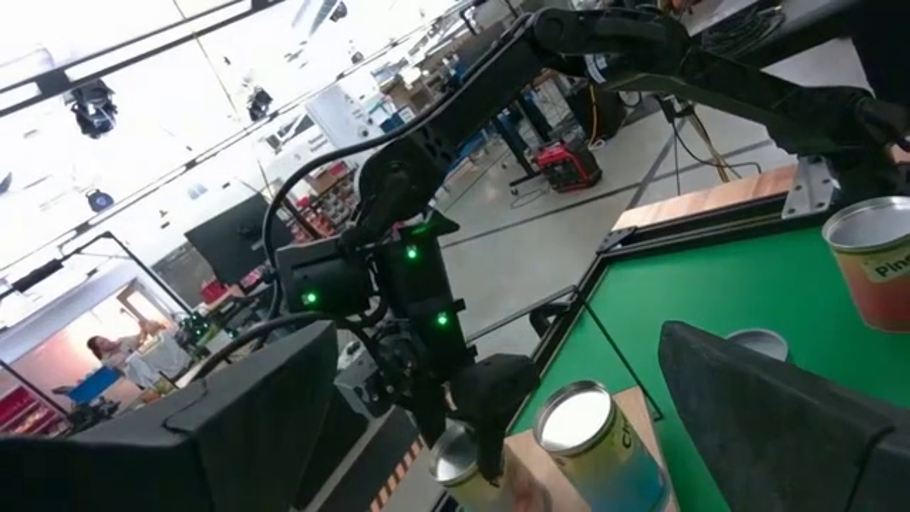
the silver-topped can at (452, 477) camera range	377 millimetres
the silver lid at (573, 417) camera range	350 millimetres
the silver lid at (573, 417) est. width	65 millimetres
